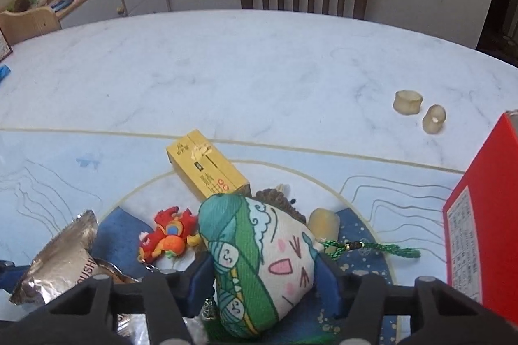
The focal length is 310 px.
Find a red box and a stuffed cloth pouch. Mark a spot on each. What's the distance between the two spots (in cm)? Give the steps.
Red box: pixel (498, 236), depth ≈ 13.7 cm
Stuffed cloth pouch: pixel (260, 269), depth ≈ 12.6 cm
Offset across the image ≈ 13.6 cm
Depth offset = 13.7 - 12.6 = 1.1 cm
Distance = sqrt(offset across the image^2 + depth offset^2) = sqrt(13.6^2 + 1.1^2) = 13.6 cm
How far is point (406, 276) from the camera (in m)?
0.199
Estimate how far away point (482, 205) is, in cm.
16.0
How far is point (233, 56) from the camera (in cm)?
36.9
